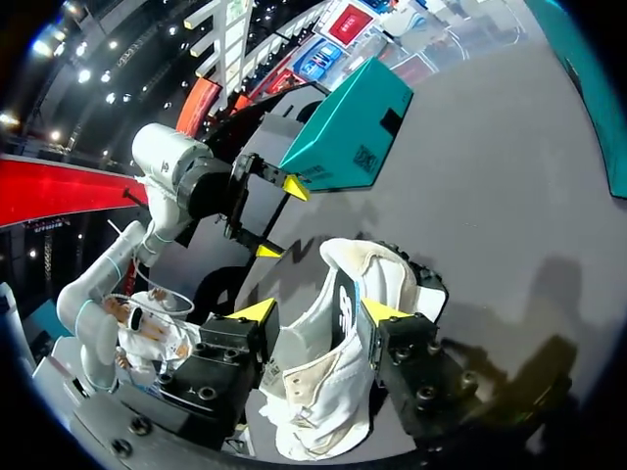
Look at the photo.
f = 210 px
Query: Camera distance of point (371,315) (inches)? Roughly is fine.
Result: The camera is 3 inches from point (371,315).
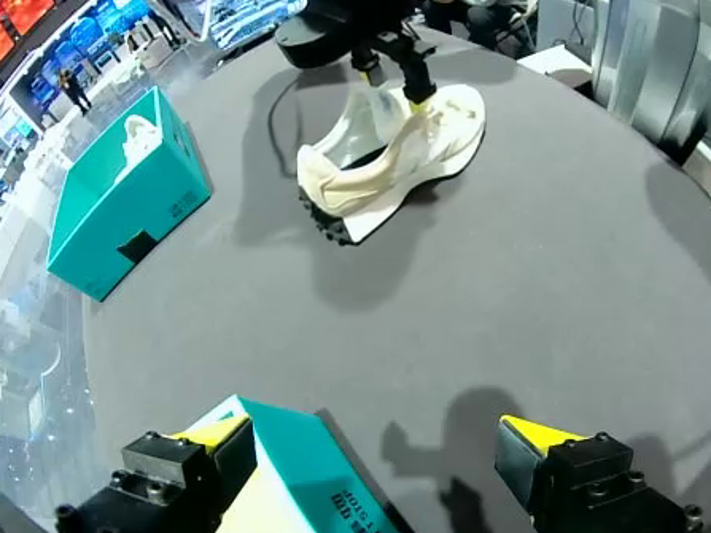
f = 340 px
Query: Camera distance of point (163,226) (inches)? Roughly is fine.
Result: The camera is 20 inches from point (163,226).
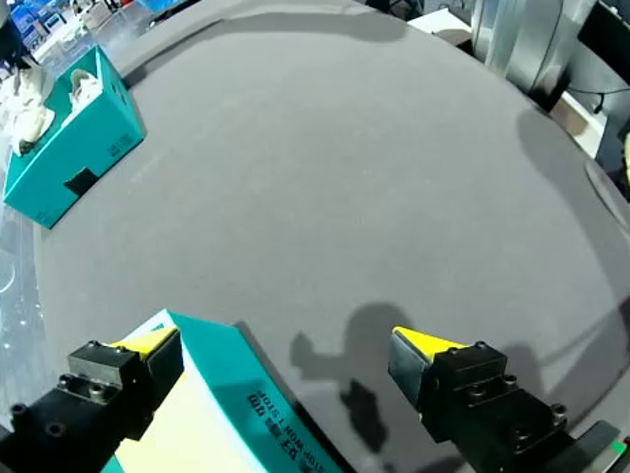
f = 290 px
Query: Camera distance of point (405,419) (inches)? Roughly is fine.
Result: The camera is 10 inches from point (405,419).
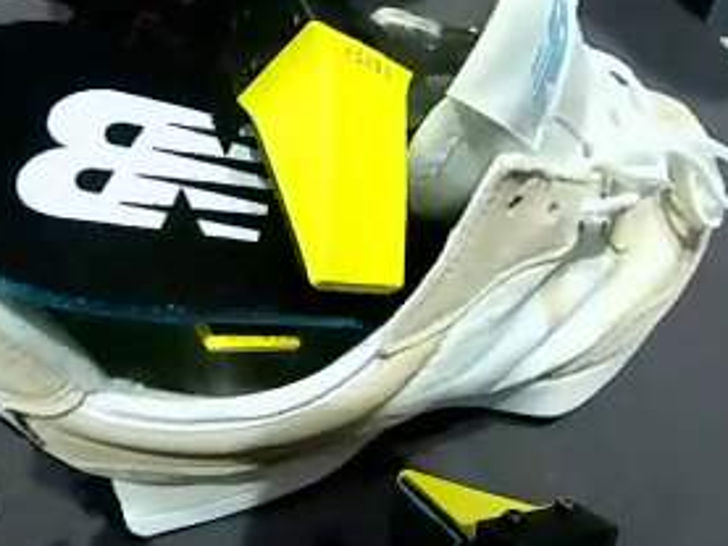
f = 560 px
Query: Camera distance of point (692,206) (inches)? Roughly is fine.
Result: The camera is 7 inches from point (692,206).
